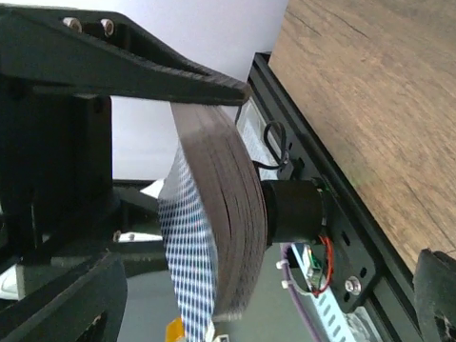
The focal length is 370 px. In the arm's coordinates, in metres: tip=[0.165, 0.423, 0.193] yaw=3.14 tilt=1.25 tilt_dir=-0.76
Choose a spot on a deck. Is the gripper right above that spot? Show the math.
Deck: at (223, 215)
Going straight down, the gripper lands: right of the picture
Error right in the picture ≈ -0.004 m
Error up in the picture ≈ 0.014 m
Picture right, in the arm's axes = (cos(yaw), sin(yaw)) = (cos(3.14), sin(3.14)) = (-1.000, 0.002)
Picture up, in the arm's axes = (-sin(yaw), cos(yaw)) = (-0.002, -1.000)
Move = error right × picture right + error up × picture up = -0.004 × (-1.000, 0.002) + 0.014 × (-0.002, -1.000) = (0.004, -0.014) m
Goal = tip + move = (0.165, 0.423) + (0.004, -0.014) = (0.169, 0.409) m
Distance to move = √(0.004² + (-0.014)²) = 0.015 m
Lined up (within 0.02 m)? 0.015 < 0.02, so yes
